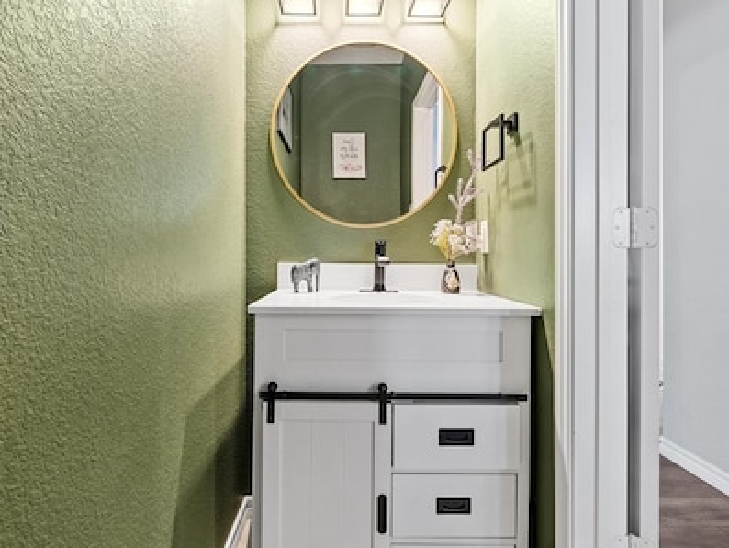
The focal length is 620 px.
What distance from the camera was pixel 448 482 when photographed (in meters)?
1.70

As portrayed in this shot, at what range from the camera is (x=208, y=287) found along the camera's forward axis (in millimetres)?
1725

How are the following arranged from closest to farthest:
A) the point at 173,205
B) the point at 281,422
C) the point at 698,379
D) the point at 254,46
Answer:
the point at 173,205 → the point at 281,422 → the point at 254,46 → the point at 698,379

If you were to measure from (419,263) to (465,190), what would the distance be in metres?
0.34

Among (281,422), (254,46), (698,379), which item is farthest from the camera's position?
(698,379)

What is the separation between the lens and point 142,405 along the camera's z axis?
3.65 ft

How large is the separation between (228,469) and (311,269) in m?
0.76

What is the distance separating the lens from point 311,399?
1685 millimetres

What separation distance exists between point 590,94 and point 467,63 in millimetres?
1148

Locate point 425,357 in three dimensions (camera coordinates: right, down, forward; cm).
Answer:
(16, 22, 170)

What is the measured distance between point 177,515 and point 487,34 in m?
1.91

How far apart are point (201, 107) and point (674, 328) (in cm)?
253

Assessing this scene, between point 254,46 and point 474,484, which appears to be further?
point 254,46

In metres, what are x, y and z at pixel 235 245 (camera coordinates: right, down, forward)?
(-0.47, -0.10, 2.22)

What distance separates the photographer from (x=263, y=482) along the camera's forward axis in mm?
1687

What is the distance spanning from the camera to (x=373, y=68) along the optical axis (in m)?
2.47

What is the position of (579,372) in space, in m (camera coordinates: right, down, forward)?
(0.49, 0.22, 1.47)

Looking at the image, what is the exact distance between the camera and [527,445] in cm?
170

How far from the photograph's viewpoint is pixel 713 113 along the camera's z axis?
8.91 feet

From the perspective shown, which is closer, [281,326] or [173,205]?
[173,205]

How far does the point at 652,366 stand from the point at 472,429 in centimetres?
49

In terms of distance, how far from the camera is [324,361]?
170cm
